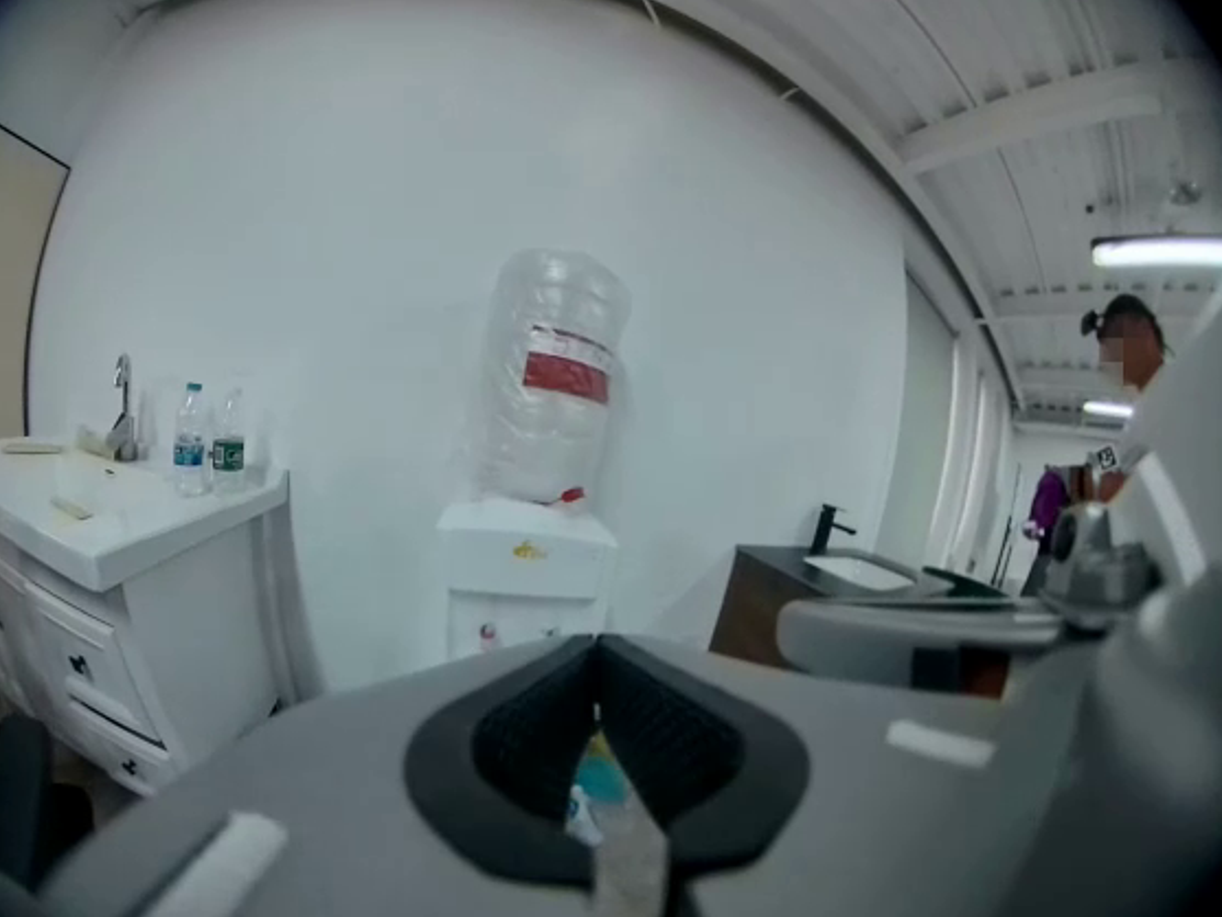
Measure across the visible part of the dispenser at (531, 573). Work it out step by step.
Actual size ≈ 26.4 cm
Edge pixels: (442, 579), (613, 568)
Size in pixels = √((613 − 442)² + (579 − 568)²) = 171 px
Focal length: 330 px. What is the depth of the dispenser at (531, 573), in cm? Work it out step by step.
Distance from the camera = focal length × actual size ÷ size in pixels = 330 × 26.4 ÷ 171 = 50.9 cm
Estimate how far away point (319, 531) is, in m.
0.612
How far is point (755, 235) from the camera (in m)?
0.836
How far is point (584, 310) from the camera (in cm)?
50.3
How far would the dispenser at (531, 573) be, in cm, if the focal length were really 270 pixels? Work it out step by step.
Distance from the camera = focal length × actual size ÷ size in pixels = 270 × 26.4 ÷ 171 = 41.7 cm
